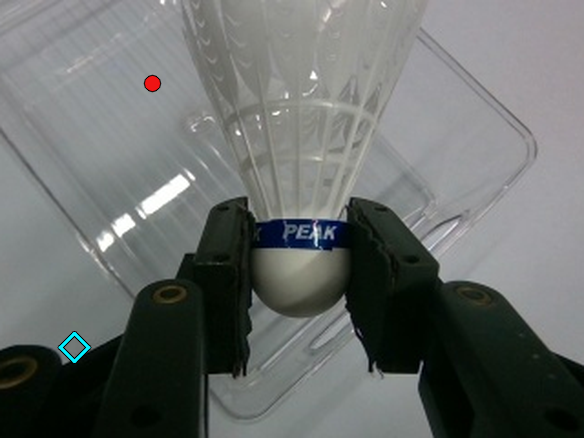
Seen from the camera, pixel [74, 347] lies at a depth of 7.4 inches.
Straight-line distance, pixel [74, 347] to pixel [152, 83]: 5.9 inches.
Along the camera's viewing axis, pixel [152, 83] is 8.9 inches out.
